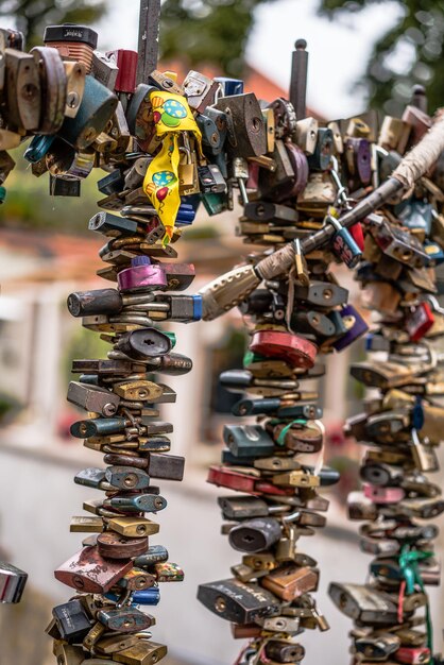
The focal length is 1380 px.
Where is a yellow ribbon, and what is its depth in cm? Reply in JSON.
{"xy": [168, 156], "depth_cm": 95.3}
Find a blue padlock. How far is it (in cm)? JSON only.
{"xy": [89, 115], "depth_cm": 88.6}
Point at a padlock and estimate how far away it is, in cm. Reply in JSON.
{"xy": [238, 600], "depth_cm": 103.3}
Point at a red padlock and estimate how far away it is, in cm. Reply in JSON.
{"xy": [243, 482], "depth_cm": 108.4}
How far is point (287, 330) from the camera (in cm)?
109.3
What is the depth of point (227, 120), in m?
0.990
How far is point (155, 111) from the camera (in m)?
0.941
